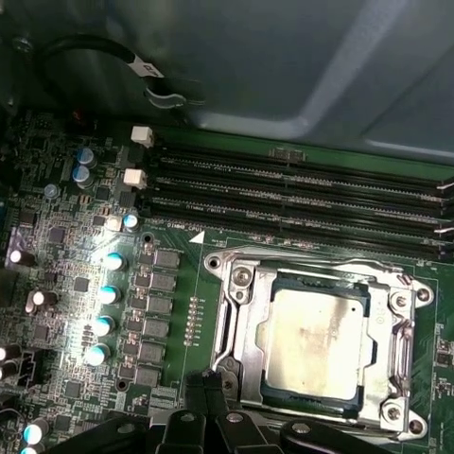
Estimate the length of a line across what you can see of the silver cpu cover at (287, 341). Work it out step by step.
Actual size ≈ 8.3 cm
Edge pixels: (215, 334), (411, 355)
Apparent size = √((411 − 215)² + (355 − 334)²) = 197 px
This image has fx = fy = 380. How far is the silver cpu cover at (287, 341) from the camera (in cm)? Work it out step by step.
Depth = focal length × actual size / apparent size = 380 × 8.3 / 197 = 16.0 cm
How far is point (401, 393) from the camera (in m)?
0.155
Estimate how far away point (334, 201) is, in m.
0.173
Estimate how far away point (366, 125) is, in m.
0.157
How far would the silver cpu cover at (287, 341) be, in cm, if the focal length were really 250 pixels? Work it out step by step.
Depth = focal length × actual size / apparent size = 250 × 8.3 / 197 = 10.5 cm
